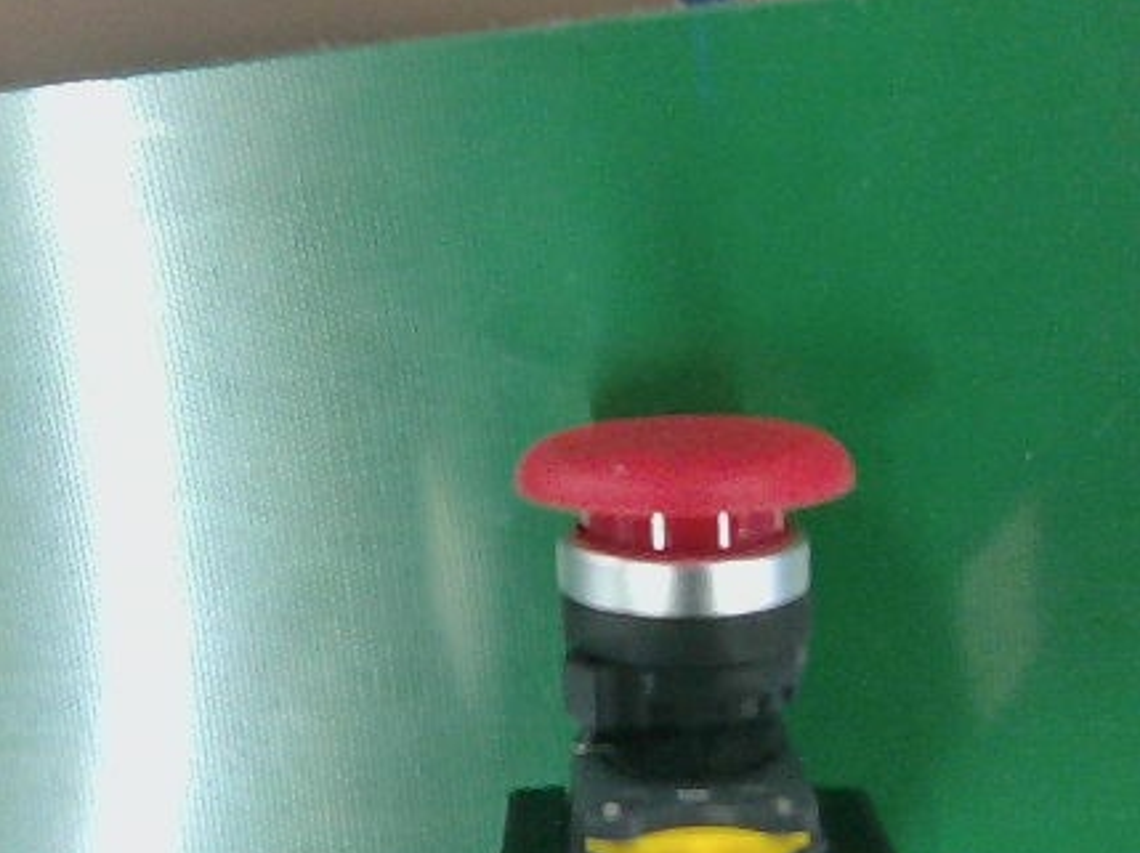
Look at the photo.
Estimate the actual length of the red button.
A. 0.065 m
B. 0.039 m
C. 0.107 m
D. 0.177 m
B

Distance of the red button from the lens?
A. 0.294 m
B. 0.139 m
B

